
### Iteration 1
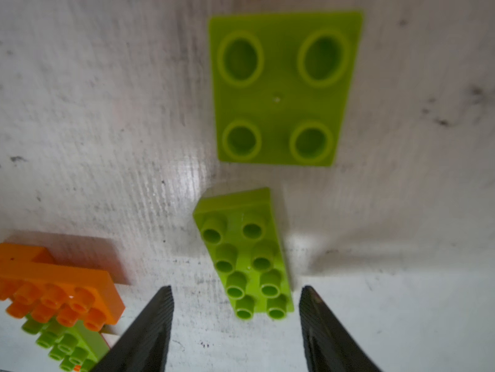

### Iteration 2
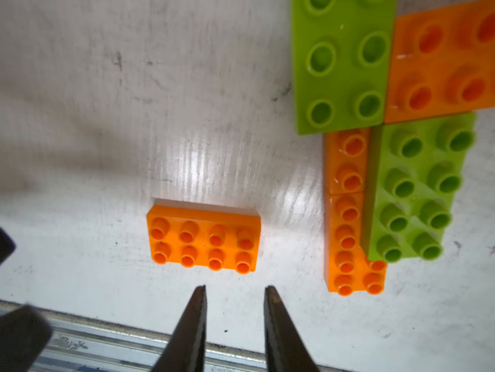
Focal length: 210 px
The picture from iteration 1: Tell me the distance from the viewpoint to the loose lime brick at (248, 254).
~8.9 centimetres

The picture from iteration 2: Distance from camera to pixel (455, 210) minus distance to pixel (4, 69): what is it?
~3.7 centimetres

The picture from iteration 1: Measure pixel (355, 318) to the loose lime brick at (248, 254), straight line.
~9.0 centimetres

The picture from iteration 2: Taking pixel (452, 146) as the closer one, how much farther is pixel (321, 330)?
~7.6 centimetres

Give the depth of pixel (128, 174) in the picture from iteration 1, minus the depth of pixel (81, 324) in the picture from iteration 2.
-7.9 centimetres

